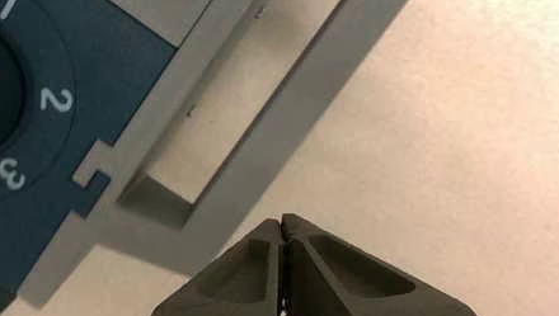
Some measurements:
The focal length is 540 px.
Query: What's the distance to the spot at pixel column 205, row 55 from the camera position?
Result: Depth: 16.0 cm.
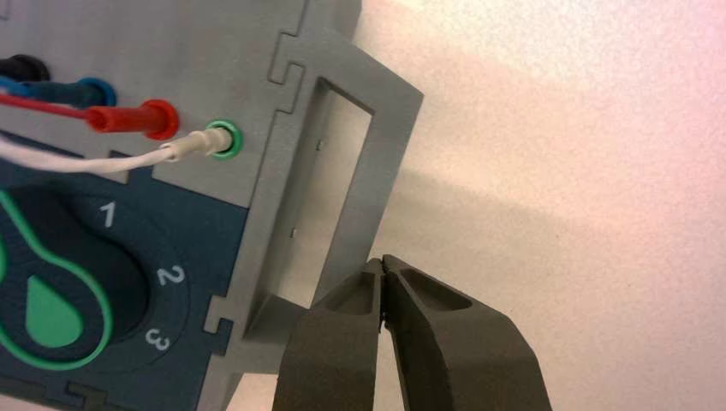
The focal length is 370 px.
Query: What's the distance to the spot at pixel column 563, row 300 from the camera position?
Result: Depth: 23.2 cm.
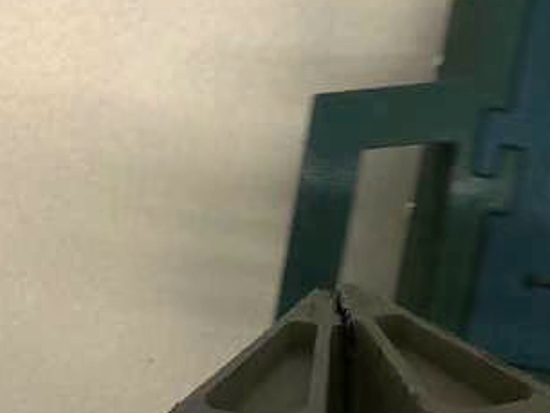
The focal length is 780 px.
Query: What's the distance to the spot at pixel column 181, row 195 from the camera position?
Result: Depth: 29.4 cm.
